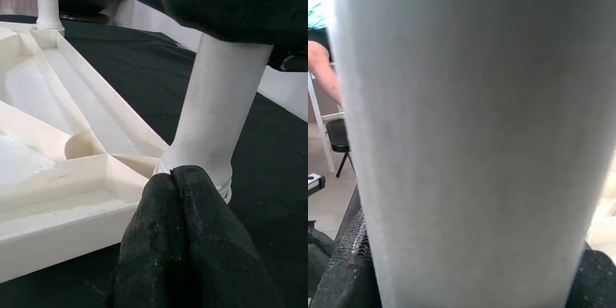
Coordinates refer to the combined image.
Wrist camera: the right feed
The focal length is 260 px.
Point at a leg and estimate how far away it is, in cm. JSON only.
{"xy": [478, 148], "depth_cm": 4.7}
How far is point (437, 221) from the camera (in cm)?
5.4
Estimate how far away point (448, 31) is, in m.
0.04
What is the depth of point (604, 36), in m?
0.04
